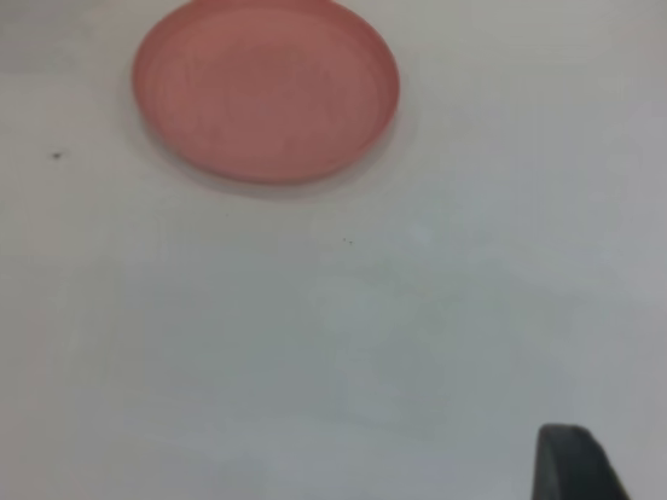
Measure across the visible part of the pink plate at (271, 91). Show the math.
Physical size ~ 20.2 cm
Edges: (135, 91), (399, 91)
Size in pixels = 399 - 135 = 264 px
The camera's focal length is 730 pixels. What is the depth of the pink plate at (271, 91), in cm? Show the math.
Distance from the camera = focal length * physical size / size in pixels = 730 * 20.2 / 264 = 55.9 cm
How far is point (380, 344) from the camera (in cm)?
47.7
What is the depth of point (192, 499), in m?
0.42
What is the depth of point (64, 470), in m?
0.42
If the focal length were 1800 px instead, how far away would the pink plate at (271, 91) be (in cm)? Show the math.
Distance from the camera = focal length * physical size / size in pixels = 1800 * 20.2 / 264 = 137.7 cm
